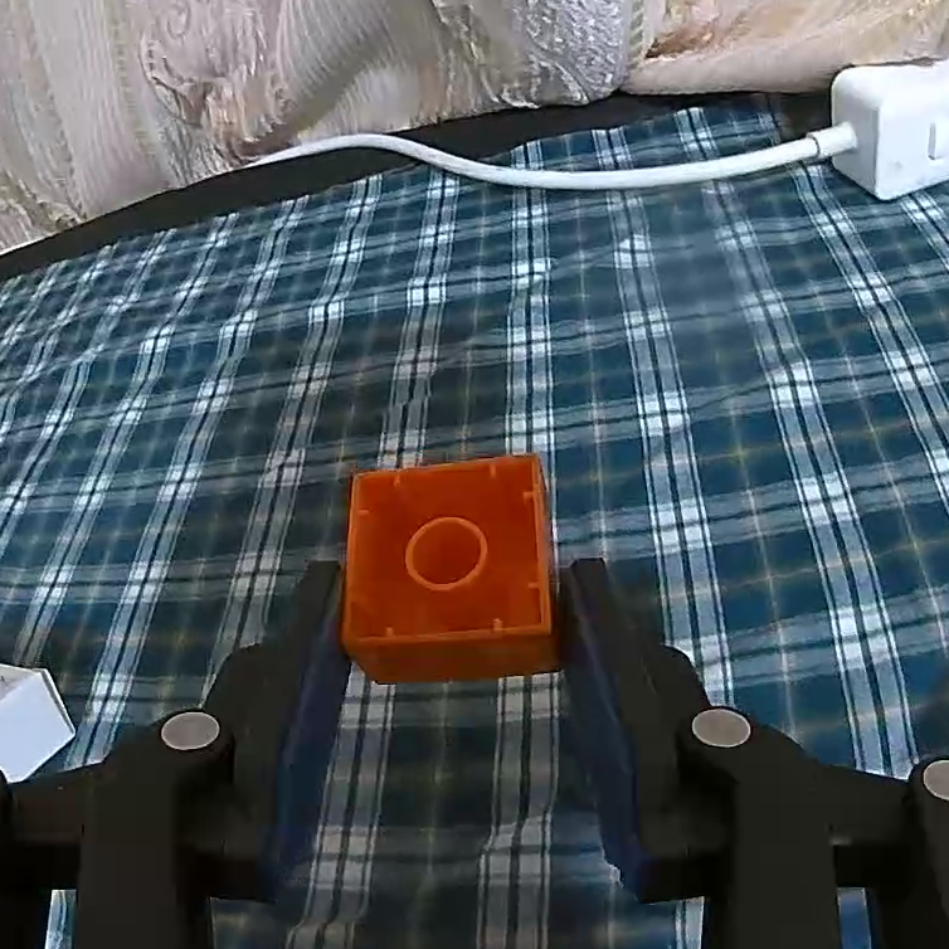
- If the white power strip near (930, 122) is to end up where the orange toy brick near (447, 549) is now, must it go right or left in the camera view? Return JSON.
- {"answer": "left"}
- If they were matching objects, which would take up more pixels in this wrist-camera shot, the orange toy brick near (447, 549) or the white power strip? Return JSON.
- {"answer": "the orange toy brick"}
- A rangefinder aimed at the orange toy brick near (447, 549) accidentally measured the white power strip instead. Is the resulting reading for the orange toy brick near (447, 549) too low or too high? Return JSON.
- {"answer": "too high"}
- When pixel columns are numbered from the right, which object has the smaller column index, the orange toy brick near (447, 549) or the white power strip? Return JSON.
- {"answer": "the white power strip"}
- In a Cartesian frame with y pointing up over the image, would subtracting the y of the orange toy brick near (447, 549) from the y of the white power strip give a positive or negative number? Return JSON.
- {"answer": "positive"}
